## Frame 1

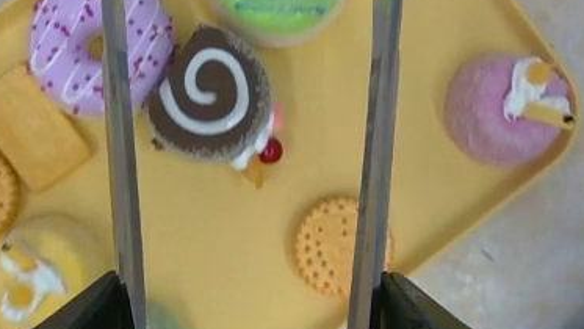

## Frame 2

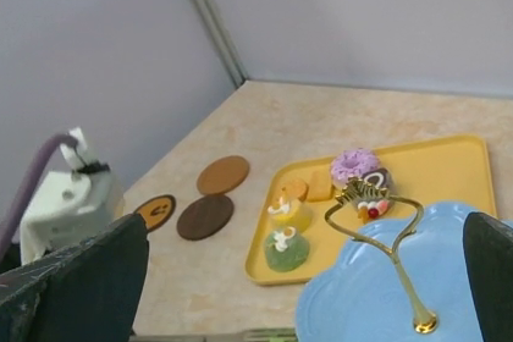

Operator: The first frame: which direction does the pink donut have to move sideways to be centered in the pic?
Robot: Right
